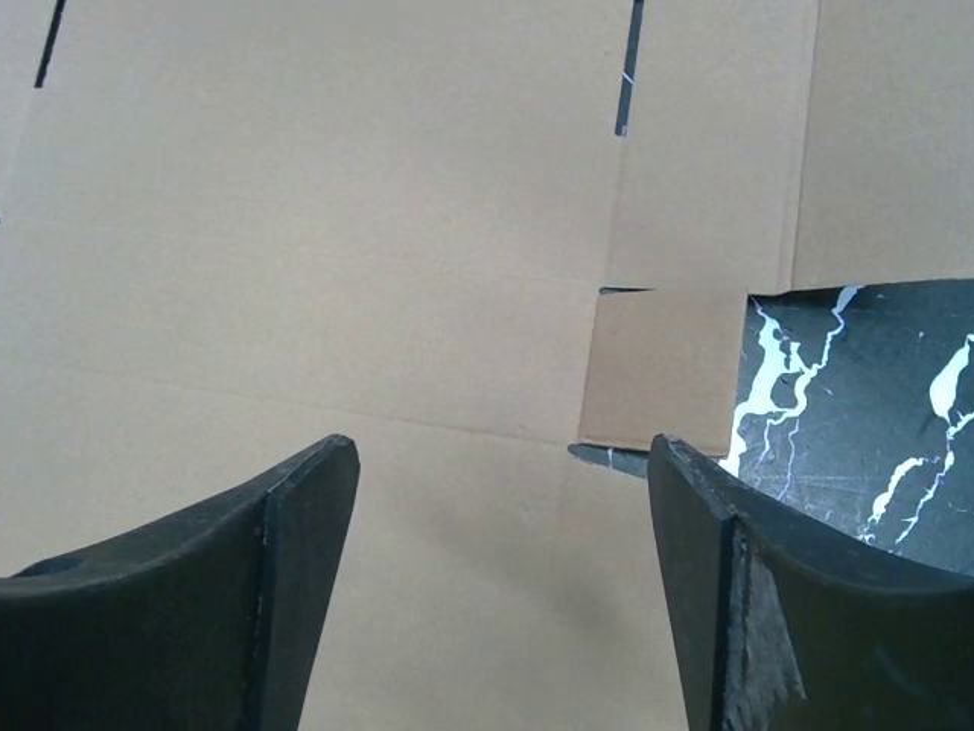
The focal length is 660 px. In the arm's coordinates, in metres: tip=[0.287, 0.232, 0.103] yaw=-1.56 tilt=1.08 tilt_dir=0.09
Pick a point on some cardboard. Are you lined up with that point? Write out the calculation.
Cardboard: pixel (323, 198)
Spot straight below the gripper: (542, 470)
Error right in the image ~ -0.087 m
Error up in the image ~ 0.107 m
Image right, in the arm's axes = (cos(yaw), sin(yaw)) = (cos(-1.56), sin(-1.56)) = (0.011, -1.000)
Image up, in the arm's axes = (-sin(yaw), cos(yaw)) = (1.000, 0.011)
Move = error right * image right + error up * image up = -0.087 * (0.011, -1.000) + 0.107 * (1.000, 0.011) = (0.106, 0.088) m
Goal = tip + move = (0.287, 0.232) + (0.106, 0.088) = (0.393, 0.320) m
Length of the move = sqrt(0.106**2 + 0.088**2) = 0.138 m
Lined up (within 0.02 m)? 0.138 >= 0.02, so no
